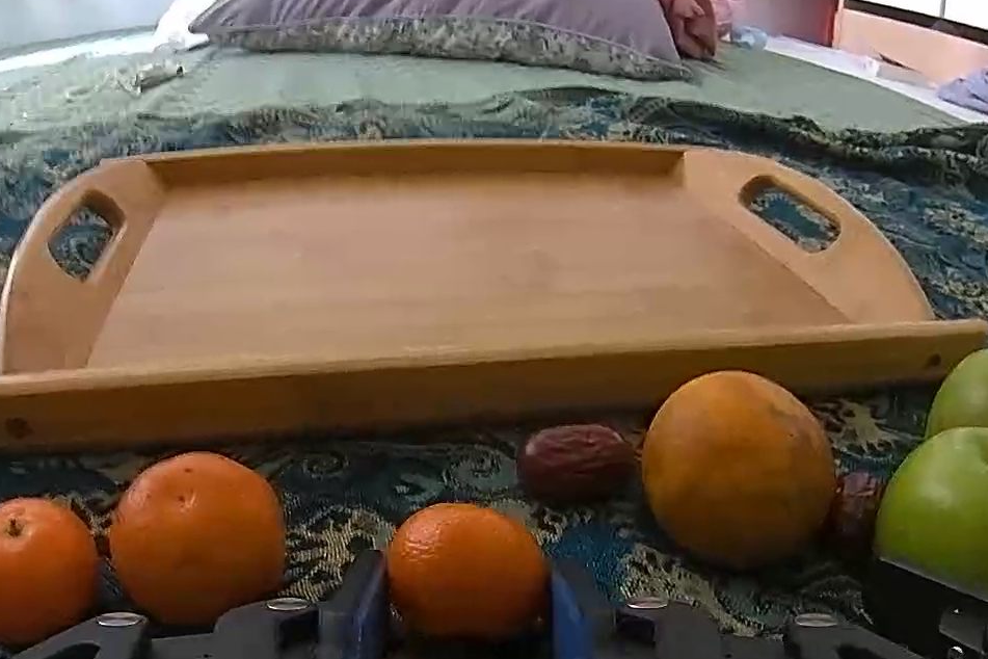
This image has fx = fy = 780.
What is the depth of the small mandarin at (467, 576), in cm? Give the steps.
Actual size ≈ 2.6 cm
Endpoints: (465, 640), (471, 503)
Size in the image = √((471 − 465)² + (640 − 503)²) = 137 px
Depth = focal length × actual size ÷ size in the image = 780 × 2.6 ÷ 137 = 14.8 cm
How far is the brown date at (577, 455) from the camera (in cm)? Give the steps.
Actual size ≈ 2.0 cm
Endpoints: (575, 424), (580, 502)
Size in the image = √((580 − 575)² + (502 − 424)²) = 78 px
Depth = focal length × actual size ÷ size in the image = 780 × 2.0 ÷ 78 = 20.0 cm
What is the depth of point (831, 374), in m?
0.250
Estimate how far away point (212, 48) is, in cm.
105.1
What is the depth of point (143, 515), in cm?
15.2
